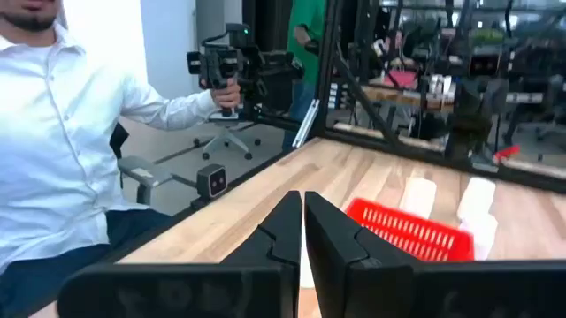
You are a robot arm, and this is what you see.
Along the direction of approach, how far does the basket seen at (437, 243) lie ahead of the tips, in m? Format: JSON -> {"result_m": 0.212}
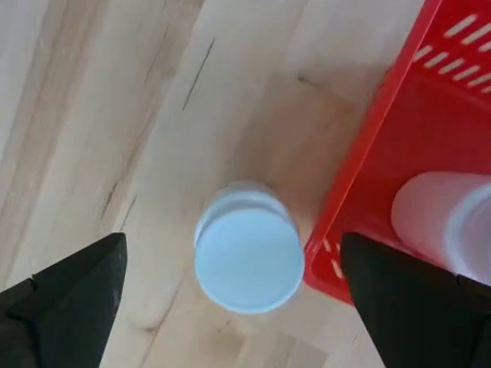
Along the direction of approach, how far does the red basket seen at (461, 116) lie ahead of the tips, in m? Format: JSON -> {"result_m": 0.071}
